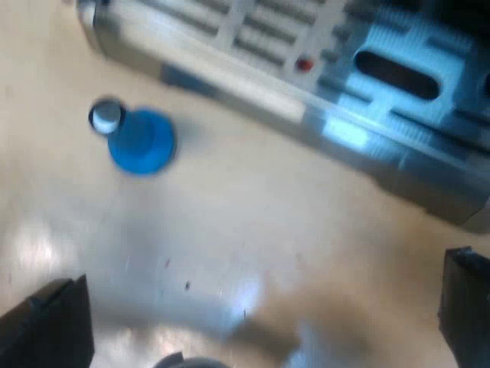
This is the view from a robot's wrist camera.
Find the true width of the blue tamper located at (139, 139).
50 millimeters.

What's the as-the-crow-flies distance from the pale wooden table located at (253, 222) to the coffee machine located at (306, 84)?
109 millimeters.

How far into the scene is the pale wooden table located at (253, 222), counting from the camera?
347 millimeters.

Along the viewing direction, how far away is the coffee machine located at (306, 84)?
295 millimeters.

